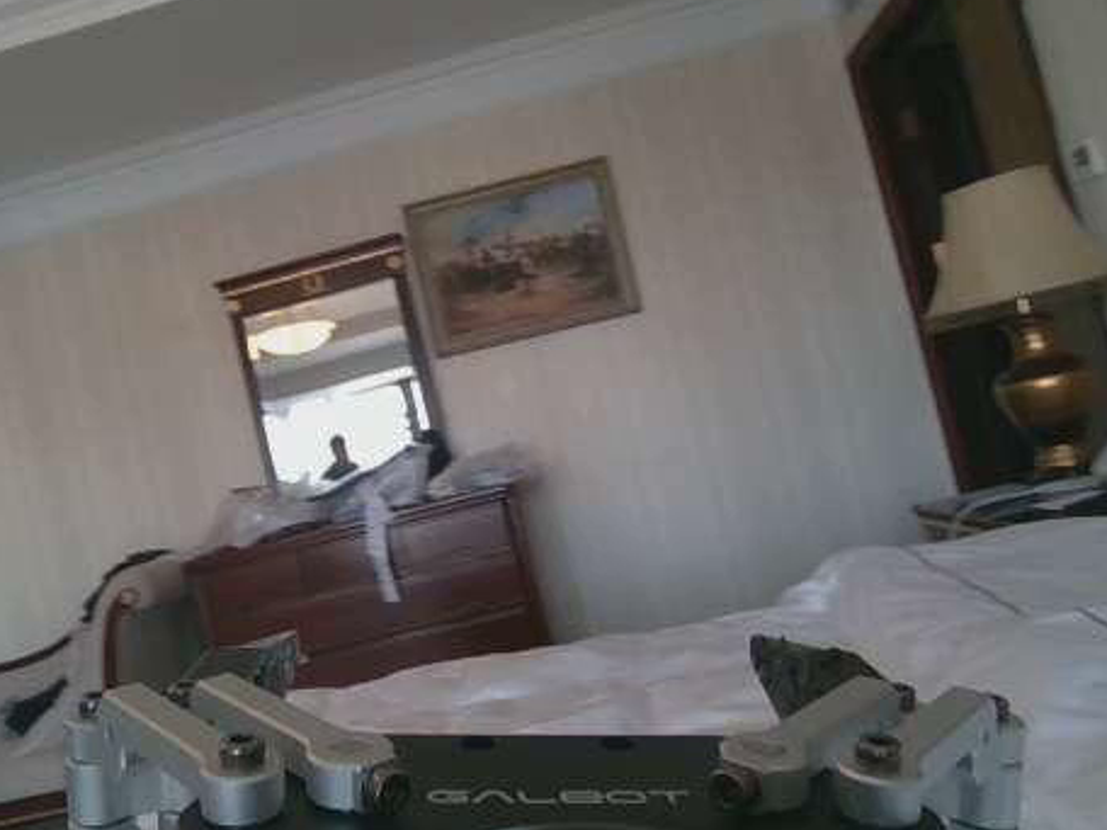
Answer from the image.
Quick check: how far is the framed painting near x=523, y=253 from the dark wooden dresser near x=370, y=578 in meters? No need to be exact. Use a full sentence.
The straight-line distance between the framed painting near x=523, y=253 and the dark wooden dresser near x=370, y=578 is 1.4 m.

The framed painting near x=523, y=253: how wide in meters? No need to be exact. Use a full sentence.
Measured across, the framed painting near x=523, y=253 comes to 0.8 m.

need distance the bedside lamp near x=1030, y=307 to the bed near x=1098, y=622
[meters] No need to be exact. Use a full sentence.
distance from the bedside lamp near x=1030, y=307 to the bed near x=1098, y=622 is roughly 1.6 m

